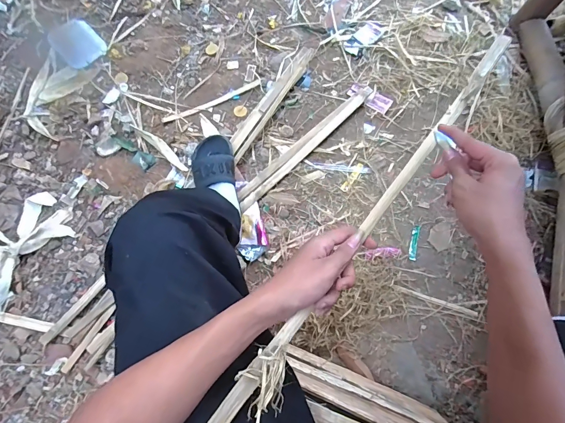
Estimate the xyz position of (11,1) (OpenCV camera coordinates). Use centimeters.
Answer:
(-84.4, -65.3, 103.7)

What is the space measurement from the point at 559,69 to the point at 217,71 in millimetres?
856

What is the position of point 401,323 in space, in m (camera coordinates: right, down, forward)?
(0.287, 0.269, 0.803)

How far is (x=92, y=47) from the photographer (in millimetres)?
998

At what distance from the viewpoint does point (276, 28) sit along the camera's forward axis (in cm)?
101.0

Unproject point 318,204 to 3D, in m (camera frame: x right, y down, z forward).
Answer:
(0.095, -0.019, 0.886)

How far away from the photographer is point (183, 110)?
0.961 meters

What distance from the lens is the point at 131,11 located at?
40.72 inches

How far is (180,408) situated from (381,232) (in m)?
0.661

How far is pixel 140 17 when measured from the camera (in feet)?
3.369

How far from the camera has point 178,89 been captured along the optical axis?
0.976m

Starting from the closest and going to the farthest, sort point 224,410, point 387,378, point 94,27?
point 224,410 < point 387,378 < point 94,27

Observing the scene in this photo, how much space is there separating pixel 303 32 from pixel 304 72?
0.455 ft

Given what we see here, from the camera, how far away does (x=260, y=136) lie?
3.037 feet

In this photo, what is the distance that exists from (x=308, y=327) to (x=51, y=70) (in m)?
1.058

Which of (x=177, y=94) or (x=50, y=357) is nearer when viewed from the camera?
(x=50, y=357)

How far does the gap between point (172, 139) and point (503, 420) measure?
2.954 ft

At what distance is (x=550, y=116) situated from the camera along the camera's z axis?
0.711m

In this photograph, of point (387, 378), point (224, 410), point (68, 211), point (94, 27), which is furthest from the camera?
point (94, 27)

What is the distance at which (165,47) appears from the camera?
1000mm

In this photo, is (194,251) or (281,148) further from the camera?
(281,148)

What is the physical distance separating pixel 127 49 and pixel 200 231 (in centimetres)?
86.3

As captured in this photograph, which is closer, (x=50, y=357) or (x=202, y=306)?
(x=202, y=306)
